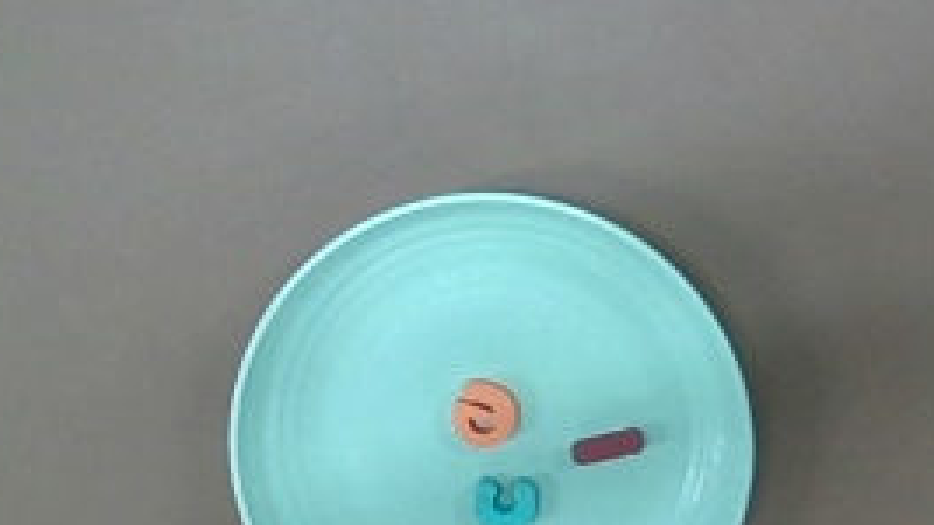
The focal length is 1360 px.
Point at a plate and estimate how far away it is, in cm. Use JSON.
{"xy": [536, 299], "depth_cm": 52.2}
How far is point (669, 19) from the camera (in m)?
0.509
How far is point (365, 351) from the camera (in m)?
0.527
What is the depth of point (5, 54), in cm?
51.6
